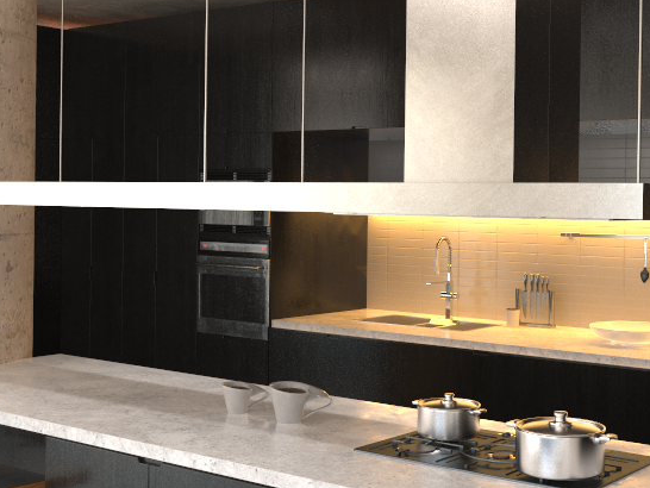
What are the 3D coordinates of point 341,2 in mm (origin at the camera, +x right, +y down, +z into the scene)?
(99, -1487, 6487)

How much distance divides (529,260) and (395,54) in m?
1.64

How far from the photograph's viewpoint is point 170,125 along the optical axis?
7530 mm

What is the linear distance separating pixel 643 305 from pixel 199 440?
364 cm

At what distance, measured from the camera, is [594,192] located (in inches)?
104

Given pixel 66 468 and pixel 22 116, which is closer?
pixel 66 468

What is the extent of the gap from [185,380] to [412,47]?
2.13m

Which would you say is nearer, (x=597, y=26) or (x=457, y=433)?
(x=457, y=433)

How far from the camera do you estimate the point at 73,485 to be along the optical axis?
3.73 metres

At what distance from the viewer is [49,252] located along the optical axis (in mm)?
8298

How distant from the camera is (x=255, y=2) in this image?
303 inches

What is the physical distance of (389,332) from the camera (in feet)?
20.8

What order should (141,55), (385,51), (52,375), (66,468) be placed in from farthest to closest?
(141,55) > (385,51) > (52,375) > (66,468)

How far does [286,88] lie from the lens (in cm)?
680

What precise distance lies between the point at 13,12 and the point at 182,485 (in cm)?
273

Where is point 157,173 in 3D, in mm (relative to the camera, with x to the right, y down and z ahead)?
(-1177, -505, 7631)

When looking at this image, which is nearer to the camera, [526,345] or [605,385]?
[605,385]

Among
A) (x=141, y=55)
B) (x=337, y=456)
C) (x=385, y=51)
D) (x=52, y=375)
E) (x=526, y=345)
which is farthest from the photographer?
(x=141, y=55)

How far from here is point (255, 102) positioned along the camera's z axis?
6986 mm

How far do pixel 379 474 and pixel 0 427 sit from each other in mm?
2162

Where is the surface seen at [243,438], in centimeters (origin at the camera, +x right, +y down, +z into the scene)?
(-26, 64, 354)

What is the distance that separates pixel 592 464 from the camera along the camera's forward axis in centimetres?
291

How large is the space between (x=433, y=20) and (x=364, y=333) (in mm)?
3608
